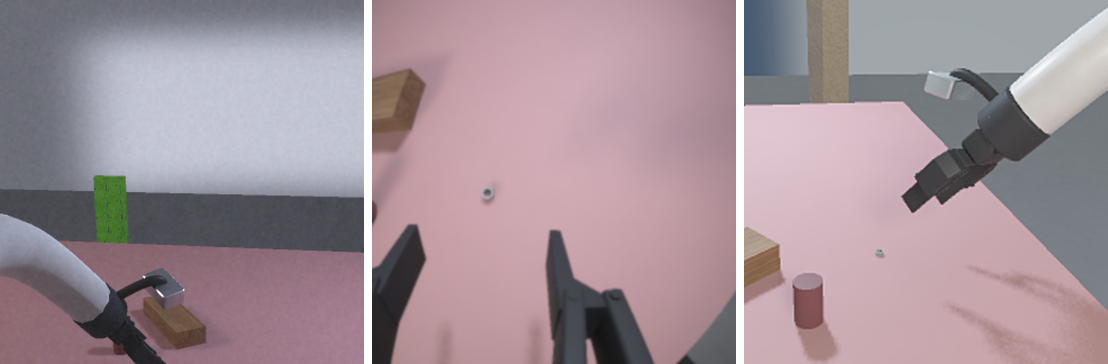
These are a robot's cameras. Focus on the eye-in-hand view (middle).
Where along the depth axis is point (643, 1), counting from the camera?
~241 mm
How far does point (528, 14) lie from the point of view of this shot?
~250 mm
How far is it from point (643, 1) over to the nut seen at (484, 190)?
~292 mm
